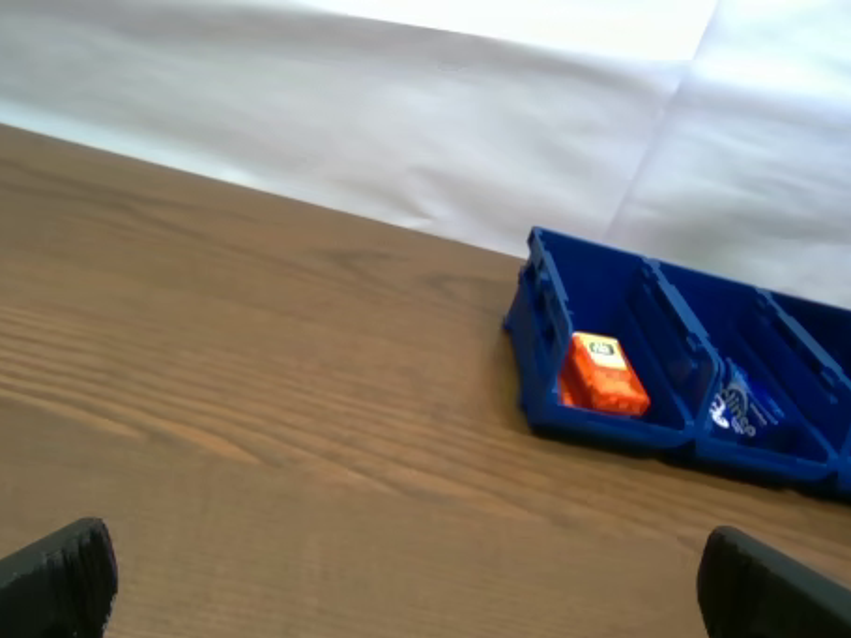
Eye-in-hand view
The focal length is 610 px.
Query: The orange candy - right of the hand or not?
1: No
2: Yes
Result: 2
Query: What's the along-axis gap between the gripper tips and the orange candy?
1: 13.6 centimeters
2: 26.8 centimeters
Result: 2
